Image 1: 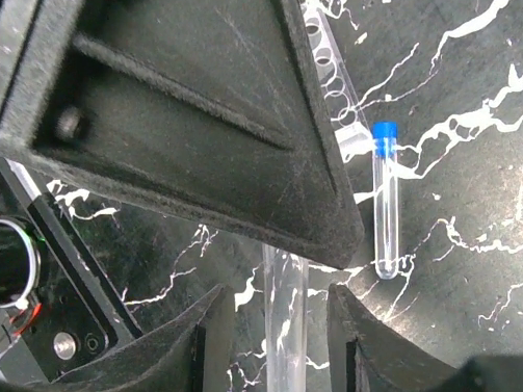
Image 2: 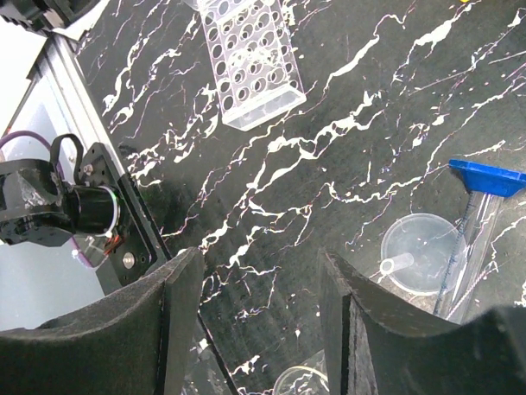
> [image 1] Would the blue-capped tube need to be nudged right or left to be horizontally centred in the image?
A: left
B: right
A: left
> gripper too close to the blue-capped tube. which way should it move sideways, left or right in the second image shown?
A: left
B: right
A: left
